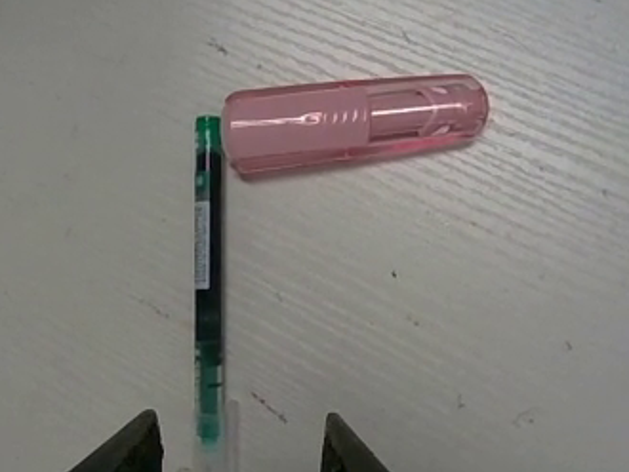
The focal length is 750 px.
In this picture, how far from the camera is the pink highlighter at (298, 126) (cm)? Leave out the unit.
24.3

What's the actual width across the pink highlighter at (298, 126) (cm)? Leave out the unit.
2.5

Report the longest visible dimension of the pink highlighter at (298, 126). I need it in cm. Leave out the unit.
8.5

